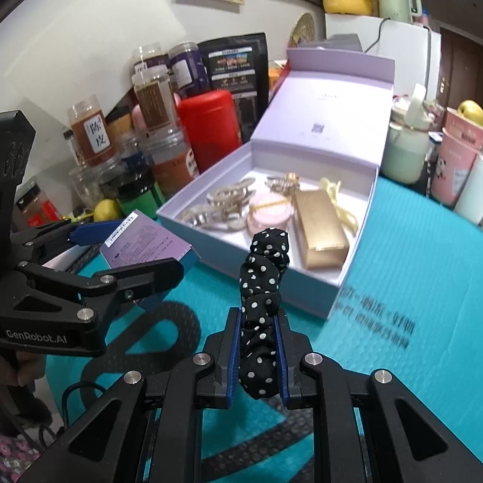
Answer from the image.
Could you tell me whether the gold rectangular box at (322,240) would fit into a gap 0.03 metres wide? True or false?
False
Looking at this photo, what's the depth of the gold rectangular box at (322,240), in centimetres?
22.3
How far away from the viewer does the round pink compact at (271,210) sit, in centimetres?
26.5
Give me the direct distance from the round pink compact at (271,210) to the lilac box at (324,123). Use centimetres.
19.7
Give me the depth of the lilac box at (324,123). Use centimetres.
32.1
